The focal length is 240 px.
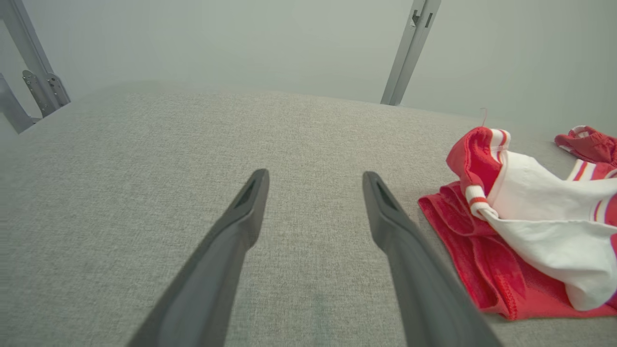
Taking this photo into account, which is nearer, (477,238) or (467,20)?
(477,238)

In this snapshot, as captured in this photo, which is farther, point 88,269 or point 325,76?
point 325,76

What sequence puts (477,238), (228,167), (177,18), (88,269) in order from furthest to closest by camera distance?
1. (177,18)
2. (228,167)
3. (477,238)
4. (88,269)

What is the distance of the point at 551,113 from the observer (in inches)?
29.67

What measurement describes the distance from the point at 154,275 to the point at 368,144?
9.62 inches

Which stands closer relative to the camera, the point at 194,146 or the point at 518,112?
the point at 194,146

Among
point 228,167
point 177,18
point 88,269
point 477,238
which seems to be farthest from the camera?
point 177,18

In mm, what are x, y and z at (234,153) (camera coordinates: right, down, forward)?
(-77, -12, 247)

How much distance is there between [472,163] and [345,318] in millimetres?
139

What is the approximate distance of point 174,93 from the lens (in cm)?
34.2

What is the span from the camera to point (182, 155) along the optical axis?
0.774ft

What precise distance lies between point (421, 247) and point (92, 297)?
0.619 ft

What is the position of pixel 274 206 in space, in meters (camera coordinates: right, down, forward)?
(-0.028, 0.035, 0.202)

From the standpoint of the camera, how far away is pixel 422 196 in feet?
0.72

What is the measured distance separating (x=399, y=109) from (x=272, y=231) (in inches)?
12.89

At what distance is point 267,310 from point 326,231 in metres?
0.07

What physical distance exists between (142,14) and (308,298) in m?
0.70

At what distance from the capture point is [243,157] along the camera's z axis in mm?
243

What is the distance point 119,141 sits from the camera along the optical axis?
244 millimetres

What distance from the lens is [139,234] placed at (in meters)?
0.17

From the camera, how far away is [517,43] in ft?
2.05

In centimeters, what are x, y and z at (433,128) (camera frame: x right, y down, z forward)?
(19.0, -5.6, 35.3)

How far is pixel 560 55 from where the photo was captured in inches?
25.20
